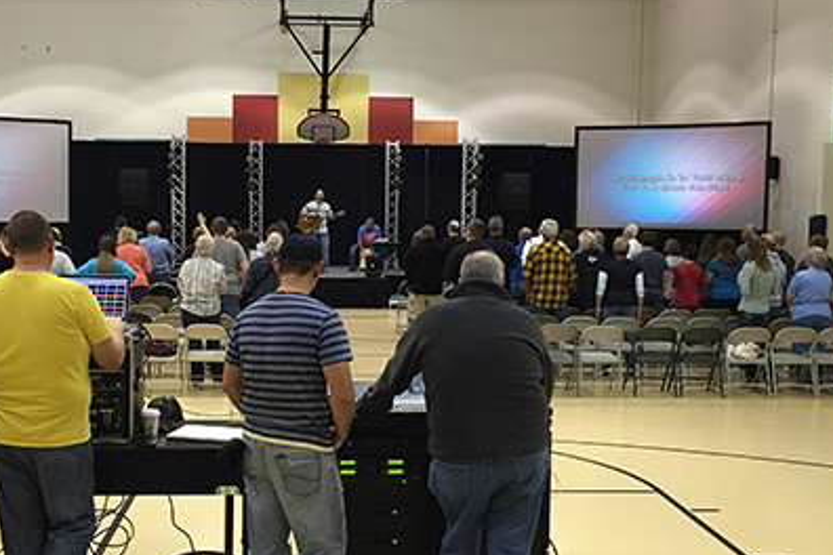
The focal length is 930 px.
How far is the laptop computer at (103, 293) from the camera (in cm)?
387.7
